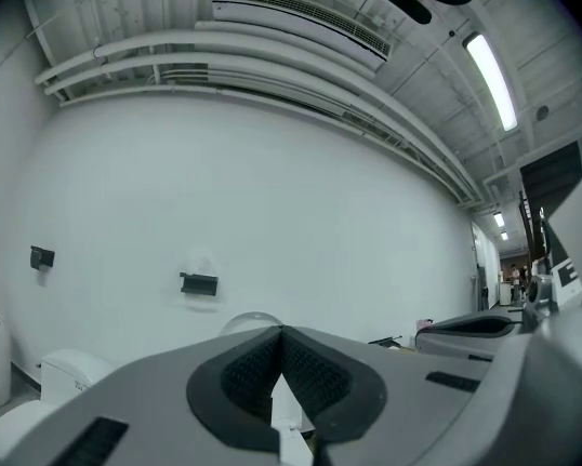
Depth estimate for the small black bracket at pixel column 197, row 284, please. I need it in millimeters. The camera is 687 mm from the small black bracket at pixel column 197, row 284.
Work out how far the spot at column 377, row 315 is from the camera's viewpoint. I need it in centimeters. Its depth is about 100.2 cm.
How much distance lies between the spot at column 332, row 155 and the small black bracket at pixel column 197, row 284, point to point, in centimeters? I'd say 133.4 cm.
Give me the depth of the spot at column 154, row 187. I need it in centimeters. It's about 75.1 cm away.
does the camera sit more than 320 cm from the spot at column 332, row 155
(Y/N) N.
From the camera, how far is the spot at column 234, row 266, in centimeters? It's 79.3 cm away.
